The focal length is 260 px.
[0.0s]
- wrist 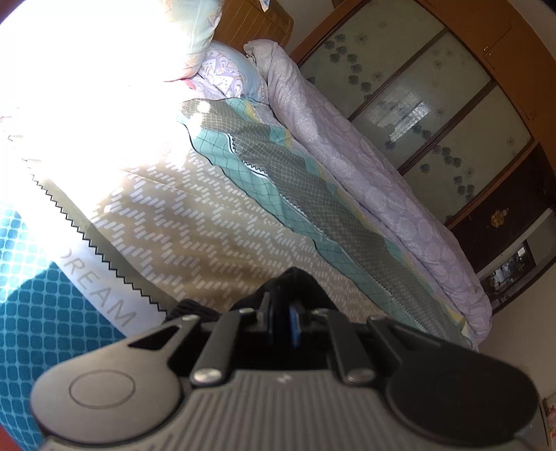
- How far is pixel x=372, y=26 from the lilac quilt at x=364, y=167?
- 158.2 cm
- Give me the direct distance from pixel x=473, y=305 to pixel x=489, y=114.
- 169.3 cm
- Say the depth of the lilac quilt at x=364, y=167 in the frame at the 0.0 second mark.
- 105.9 cm
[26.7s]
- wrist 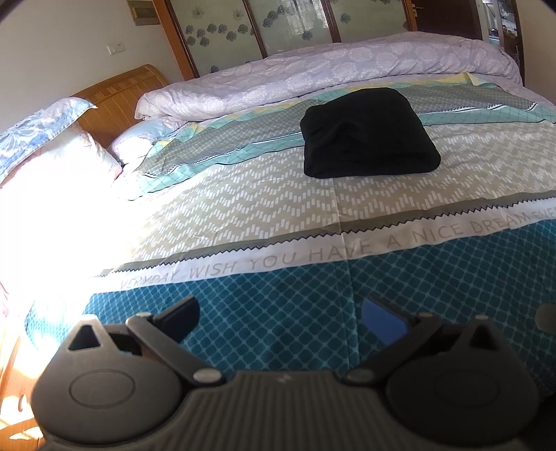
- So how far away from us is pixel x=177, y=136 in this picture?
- 80.7 cm
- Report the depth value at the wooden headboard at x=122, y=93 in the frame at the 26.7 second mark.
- 114.9 cm
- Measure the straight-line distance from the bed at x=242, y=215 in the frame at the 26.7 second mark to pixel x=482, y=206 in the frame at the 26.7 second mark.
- 33.8 cm
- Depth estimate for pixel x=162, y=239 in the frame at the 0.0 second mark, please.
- 26.0 cm
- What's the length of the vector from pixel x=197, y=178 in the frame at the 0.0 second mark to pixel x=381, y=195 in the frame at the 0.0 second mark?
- 81.1 cm
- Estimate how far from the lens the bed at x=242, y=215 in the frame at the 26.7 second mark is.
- 38.7 cm
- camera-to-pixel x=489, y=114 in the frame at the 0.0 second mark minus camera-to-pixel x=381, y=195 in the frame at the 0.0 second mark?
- 51.5 cm
